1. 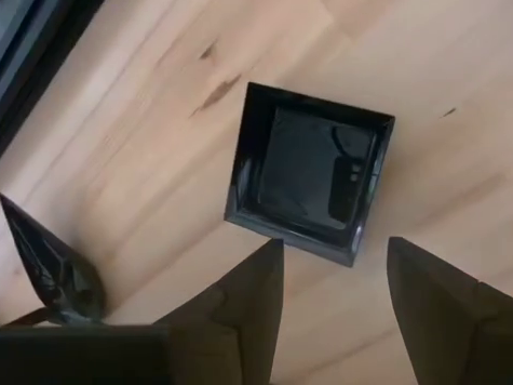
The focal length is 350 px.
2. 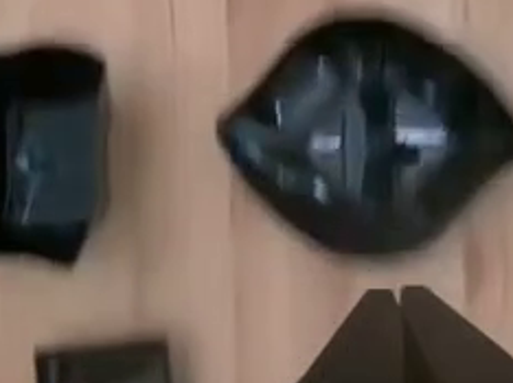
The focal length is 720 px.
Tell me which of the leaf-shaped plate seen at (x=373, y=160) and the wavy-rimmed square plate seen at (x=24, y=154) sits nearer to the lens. The leaf-shaped plate
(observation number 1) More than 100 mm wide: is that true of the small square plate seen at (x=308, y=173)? No
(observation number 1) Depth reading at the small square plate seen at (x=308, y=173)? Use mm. 152 mm
